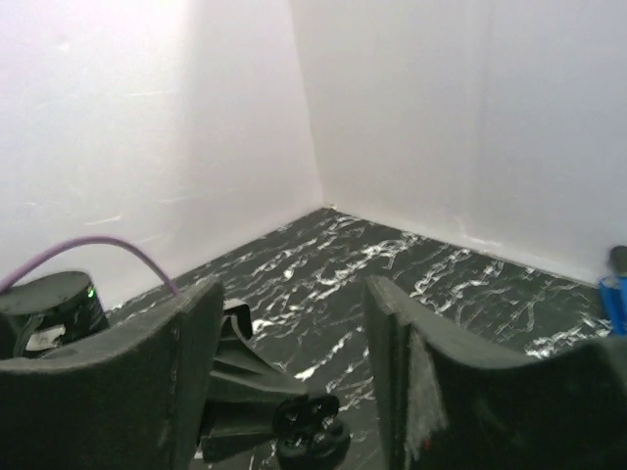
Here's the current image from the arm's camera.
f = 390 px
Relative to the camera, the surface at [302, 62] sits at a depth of 0.810m.
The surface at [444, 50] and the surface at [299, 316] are 0.448m apart.
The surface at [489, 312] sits 0.498m from the camera.
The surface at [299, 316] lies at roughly 0.559m from the camera.
